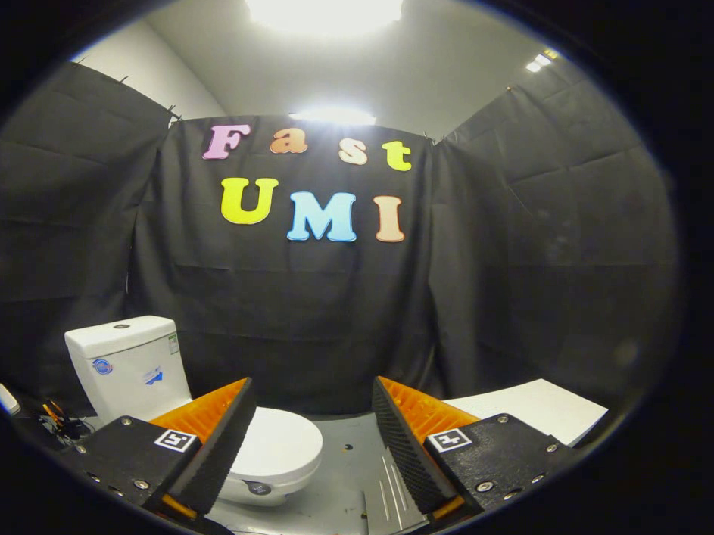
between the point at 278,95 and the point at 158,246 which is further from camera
point at 278,95
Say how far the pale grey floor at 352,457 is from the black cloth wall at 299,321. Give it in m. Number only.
0.755
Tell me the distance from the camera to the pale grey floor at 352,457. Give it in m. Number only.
0.696
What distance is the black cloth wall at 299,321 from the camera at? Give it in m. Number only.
1.114
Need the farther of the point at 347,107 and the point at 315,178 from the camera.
point at 347,107
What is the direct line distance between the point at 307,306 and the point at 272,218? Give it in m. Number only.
0.542
